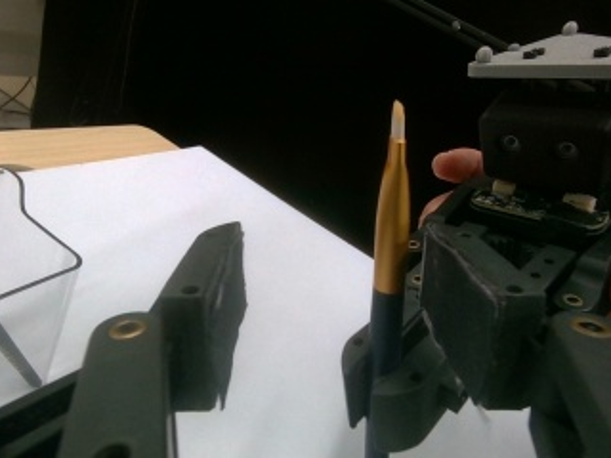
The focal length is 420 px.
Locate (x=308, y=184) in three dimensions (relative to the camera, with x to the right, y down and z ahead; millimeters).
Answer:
(7, -137, 1267)

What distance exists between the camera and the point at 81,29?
1208 millimetres

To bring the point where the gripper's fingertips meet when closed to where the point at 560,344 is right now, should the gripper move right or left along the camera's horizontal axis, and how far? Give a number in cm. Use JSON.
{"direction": "right", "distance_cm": 3.2}

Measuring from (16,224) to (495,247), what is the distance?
0.210 metres

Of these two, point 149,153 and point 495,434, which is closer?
point 495,434

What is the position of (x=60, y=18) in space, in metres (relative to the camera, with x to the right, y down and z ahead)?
(-0.694, -0.597, 1.143)

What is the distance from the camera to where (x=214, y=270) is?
0.271ft

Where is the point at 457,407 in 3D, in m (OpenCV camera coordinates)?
(0.042, 0.050, 0.116)

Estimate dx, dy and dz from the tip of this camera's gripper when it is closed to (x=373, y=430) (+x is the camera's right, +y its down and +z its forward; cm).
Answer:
(1.1, 4.4, -0.8)

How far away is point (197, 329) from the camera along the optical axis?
0.241 ft

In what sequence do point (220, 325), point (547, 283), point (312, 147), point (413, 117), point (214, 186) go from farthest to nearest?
1. point (312, 147)
2. point (413, 117)
3. point (214, 186)
4. point (547, 283)
5. point (220, 325)

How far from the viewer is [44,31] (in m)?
1.133

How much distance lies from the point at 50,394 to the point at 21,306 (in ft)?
0.386

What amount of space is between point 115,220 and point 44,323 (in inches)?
7.63

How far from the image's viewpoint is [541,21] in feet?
3.140

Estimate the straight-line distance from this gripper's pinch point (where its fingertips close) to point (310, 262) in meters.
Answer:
0.343

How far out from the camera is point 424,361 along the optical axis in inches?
4.25

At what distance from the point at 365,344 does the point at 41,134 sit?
487 mm

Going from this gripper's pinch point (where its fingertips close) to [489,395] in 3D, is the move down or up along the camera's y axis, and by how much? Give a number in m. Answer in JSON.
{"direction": "down", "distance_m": 0.022}

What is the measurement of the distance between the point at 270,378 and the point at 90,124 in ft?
4.672

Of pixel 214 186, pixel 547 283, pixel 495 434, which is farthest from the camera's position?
pixel 214 186

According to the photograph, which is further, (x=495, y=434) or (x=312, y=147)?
(x=312, y=147)

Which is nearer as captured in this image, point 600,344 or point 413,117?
point 600,344

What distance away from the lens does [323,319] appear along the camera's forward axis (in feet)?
1.244

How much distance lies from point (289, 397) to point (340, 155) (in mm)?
984

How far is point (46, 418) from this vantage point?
0.205ft

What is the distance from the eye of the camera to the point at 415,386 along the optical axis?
10.1 centimetres
